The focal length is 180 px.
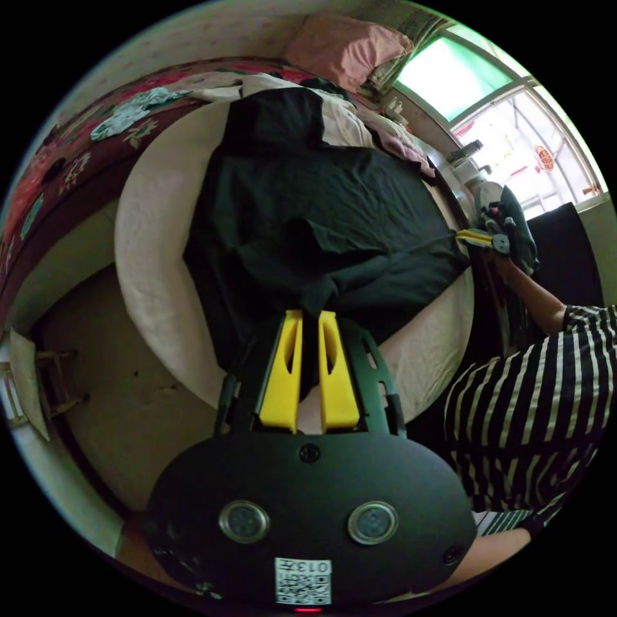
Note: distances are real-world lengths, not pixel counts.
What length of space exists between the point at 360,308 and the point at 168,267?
29.7 cm

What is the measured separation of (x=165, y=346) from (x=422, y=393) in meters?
0.497

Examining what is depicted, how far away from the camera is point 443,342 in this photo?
0.401 m

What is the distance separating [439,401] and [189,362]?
523mm

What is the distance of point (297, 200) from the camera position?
287 millimetres

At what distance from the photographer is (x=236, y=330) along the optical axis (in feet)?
0.704

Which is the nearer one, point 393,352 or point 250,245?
point 250,245

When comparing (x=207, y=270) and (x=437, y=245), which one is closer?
(x=207, y=270)

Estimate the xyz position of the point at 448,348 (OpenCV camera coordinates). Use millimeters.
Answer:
(387, 97, 413)

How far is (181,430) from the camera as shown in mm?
761

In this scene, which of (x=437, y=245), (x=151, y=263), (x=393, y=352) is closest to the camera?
(x=151, y=263)

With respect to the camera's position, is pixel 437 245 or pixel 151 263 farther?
pixel 437 245

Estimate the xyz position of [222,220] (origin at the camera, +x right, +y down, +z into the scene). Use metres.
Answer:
(-0.124, -0.130, 0.217)

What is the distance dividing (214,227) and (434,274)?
49.3 cm

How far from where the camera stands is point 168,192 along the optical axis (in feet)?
0.662

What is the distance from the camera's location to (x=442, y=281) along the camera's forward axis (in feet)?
1.370

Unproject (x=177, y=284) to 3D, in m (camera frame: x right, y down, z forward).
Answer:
(-0.178, -0.038, 0.200)

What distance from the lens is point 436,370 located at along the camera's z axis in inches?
14.91

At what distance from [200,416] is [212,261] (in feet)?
3.393

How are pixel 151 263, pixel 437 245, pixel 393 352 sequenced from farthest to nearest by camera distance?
pixel 437 245 > pixel 393 352 > pixel 151 263

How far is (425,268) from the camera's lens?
0.394 meters

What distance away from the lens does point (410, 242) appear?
397 millimetres

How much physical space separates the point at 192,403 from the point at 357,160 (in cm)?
129.9
